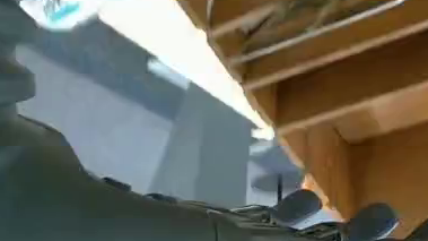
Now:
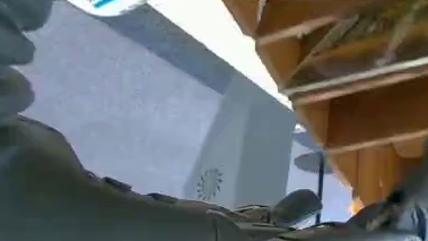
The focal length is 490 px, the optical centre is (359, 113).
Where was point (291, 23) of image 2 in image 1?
[238, 13]
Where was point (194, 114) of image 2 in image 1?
[146, 143]
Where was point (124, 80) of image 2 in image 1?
[69, 114]
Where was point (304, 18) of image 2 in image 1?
[248, 8]
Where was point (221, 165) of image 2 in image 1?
[178, 190]
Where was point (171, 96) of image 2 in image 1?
[119, 126]
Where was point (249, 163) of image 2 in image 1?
[205, 186]
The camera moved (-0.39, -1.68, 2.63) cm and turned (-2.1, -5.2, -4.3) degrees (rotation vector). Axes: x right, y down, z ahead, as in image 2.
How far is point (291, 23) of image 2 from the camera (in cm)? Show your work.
Same point in image 1: (238, 13)
Lens distortion: small
Without the rotation = (238, 13) rotated by (2.1, 5.2, 4.3) degrees = (292, -11)
Shift in y = -11 - 23 = -34 px
Pixels from centre = -11 - 113 = -124 px
Depth = (focal length · move down - pixels from centre · move ahead) / shift = (490 · (-1.68) - (-124) · 2.63) / (-34) = (-823.2 - (-326.12)) / (-34) = -497.08 / (-34) = 14.6 cm
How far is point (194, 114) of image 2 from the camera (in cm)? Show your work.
Same point in image 1: (146, 143)
Lens distortion: small
Without the rotation = (146, 143) rotated by (2.1, 5.2, 4.3) degrees = (196, 110)
Shift in y = 110 - 114 = -4 px, too small to triangulate
Depth ≈ 214.7 cm
